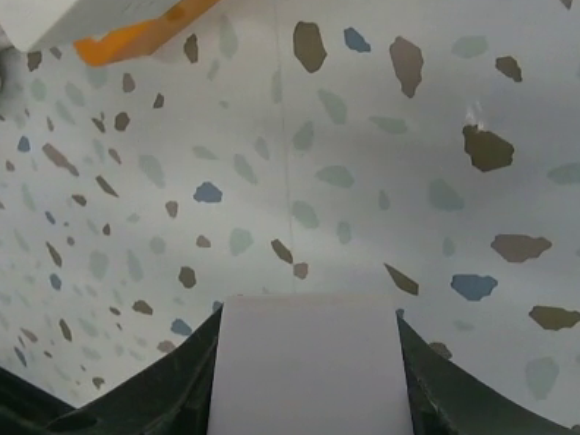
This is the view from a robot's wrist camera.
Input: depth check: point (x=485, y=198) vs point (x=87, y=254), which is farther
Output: point (x=87, y=254)
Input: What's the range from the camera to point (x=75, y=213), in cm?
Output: about 36.2 cm
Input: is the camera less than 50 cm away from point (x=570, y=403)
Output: yes
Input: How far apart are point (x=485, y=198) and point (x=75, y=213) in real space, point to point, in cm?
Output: about 25.6 cm
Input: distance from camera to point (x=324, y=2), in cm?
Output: about 21.2 cm
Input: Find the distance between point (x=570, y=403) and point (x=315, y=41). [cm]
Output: about 17.3 cm
